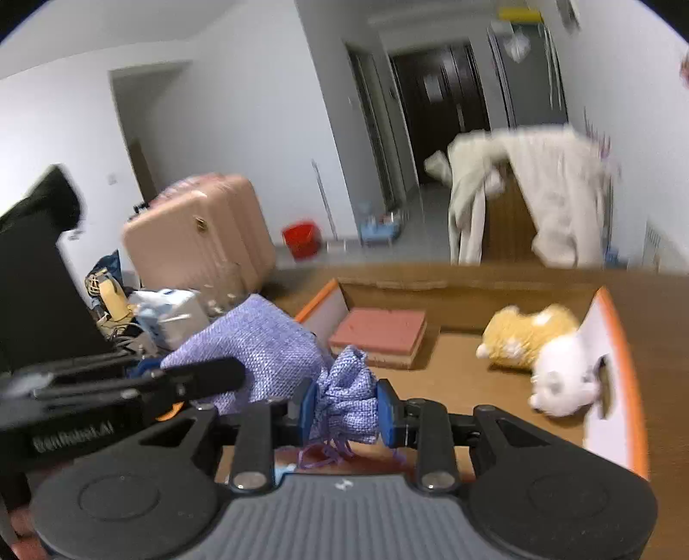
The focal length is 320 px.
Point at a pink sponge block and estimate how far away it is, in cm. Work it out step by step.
Pixel: (391, 337)
Opposite edges: (333, 333), (420, 339)
Size in the image = sqrt((420 - 333)**2 + (339 - 333)**2) = 87 px
True size ~ 10.3 cm
Distance from the camera = focal length * true size / size in the image = 320 * 10.3 / 87 = 37.9 cm
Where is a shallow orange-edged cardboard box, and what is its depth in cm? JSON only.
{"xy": [448, 374], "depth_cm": 32.3}
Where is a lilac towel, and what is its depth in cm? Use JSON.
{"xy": [278, 353], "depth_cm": 17.9}
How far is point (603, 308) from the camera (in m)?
0.238
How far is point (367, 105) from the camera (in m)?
3.057
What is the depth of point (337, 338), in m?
0.375
